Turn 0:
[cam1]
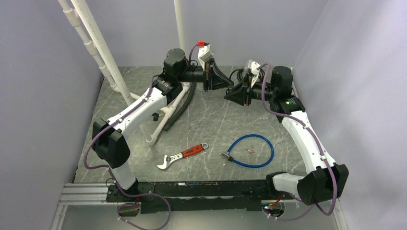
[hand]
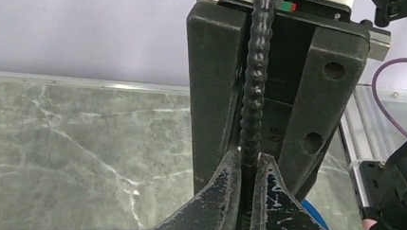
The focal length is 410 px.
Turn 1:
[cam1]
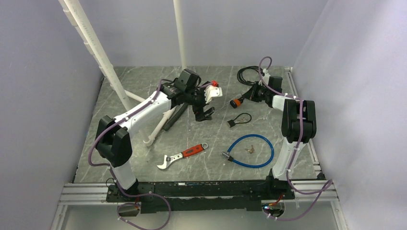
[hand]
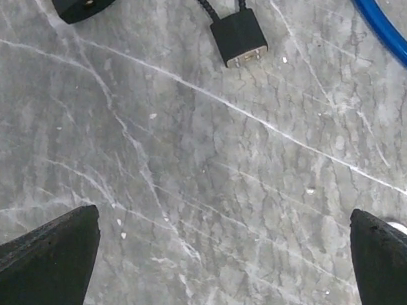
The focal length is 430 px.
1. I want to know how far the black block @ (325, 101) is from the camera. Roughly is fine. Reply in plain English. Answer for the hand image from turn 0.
About 0.15 m from the camera.
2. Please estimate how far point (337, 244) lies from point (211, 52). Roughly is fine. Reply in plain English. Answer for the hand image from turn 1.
It's about 0.17 m.
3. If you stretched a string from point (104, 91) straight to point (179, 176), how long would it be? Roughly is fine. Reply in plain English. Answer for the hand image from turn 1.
roughly 0.09 m
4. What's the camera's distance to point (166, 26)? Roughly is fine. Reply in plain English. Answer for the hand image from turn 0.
0.68 m from the camera.
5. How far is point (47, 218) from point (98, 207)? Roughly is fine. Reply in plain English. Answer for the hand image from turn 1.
Around 0.04 m, point to point.
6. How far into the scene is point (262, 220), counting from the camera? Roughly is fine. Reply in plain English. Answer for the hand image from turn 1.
It's about 0.32 m away.
